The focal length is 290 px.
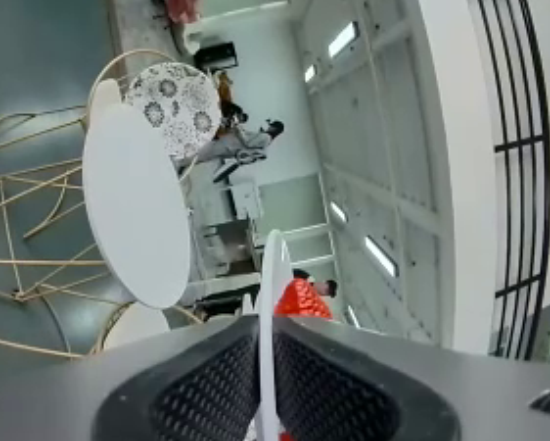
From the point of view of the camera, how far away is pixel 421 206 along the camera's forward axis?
3.145 metres

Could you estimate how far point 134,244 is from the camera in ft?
1.874

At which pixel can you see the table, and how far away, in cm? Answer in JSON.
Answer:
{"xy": [137, 204], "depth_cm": 62.7}

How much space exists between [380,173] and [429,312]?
2003 millimetres

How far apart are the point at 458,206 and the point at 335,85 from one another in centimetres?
357.1

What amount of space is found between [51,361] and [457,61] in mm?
2910

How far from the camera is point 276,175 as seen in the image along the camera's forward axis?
642.4 cm

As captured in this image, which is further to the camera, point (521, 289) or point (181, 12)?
point (181, 12)

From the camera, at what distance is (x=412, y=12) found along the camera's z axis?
1819 mm

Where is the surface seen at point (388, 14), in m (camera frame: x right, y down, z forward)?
(1.219, -2.096, 2.522)

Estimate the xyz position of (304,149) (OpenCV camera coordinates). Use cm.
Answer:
(64.5, -151.8, 624.6)

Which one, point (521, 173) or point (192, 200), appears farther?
point (192, 200)

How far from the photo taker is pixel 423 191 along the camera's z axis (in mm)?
3061

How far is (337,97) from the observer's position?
193.61 inches

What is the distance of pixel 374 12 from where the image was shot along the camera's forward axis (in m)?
2.759

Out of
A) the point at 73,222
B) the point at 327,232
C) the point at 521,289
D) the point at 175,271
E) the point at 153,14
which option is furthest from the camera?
the point at 327,232

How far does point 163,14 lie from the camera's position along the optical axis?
3734mm

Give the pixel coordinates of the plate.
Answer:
(273, 283)

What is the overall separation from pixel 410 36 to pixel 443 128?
3.503 ft
